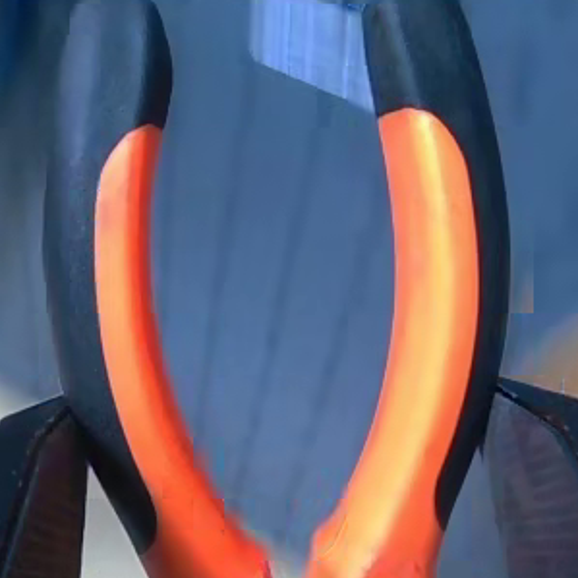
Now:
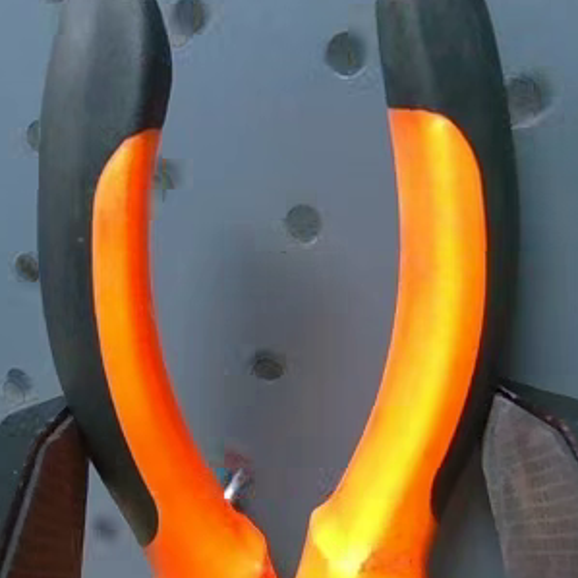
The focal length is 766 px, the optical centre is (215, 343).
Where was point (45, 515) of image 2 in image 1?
on the gripper
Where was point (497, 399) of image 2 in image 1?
on the gripper
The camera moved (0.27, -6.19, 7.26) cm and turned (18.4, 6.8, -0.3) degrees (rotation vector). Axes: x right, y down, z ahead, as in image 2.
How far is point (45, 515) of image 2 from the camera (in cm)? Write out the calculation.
Same point in image 1: it moves with the camera, so can't triangulate
Depth ~ 7.8 cm
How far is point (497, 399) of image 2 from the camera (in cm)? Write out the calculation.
Same point in image 1: it moves with the camera, so can't triangulate
Depth ~ 9.1 cm
